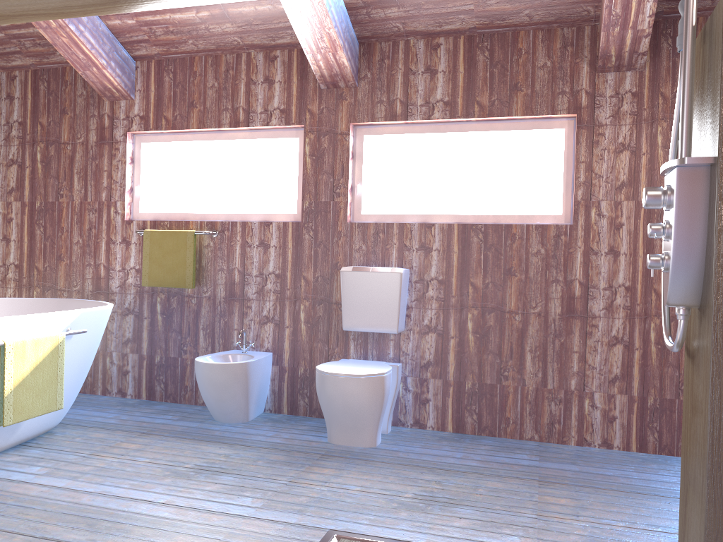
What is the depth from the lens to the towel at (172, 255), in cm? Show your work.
Edges: (168, 229), (168, 287)
Real span parallel to the image plane ≈ 36.3 cm
Apparent span = 287 - 229 = 58 px
Focal length ≈ 630 px
Depth = focal length · real span / apparent span = 630 · 36.3 / 58 = 394.3 cm
